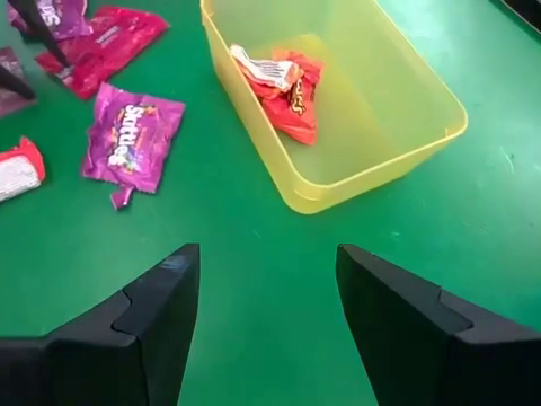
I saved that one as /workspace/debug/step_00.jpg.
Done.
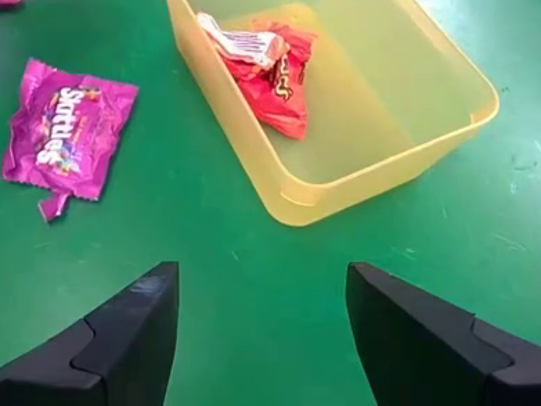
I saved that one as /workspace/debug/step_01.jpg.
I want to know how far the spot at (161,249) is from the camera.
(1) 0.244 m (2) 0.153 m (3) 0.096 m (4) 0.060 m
1

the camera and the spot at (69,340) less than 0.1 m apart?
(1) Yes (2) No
1

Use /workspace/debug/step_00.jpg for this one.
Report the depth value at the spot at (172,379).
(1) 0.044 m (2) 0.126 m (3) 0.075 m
3

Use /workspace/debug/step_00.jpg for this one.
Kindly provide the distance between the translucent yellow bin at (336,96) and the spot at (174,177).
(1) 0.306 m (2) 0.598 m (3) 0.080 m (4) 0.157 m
4

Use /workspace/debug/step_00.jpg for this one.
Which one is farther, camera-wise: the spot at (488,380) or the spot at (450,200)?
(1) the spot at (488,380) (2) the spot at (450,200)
2

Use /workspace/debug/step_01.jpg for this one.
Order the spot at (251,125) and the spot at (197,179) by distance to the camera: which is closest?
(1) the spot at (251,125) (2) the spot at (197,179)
1

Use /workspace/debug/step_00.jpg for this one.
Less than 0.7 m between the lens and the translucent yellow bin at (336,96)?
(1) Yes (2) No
1

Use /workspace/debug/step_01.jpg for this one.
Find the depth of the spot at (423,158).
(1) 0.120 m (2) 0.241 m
2

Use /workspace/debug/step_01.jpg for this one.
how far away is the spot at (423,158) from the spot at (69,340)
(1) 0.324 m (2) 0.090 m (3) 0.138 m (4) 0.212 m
4

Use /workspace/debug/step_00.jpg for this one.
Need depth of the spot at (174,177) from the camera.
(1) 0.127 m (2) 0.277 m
2

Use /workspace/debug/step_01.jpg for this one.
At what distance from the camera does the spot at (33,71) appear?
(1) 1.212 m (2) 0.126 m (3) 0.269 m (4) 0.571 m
3

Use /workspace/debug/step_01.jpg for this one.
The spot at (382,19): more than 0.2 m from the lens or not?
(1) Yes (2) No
1

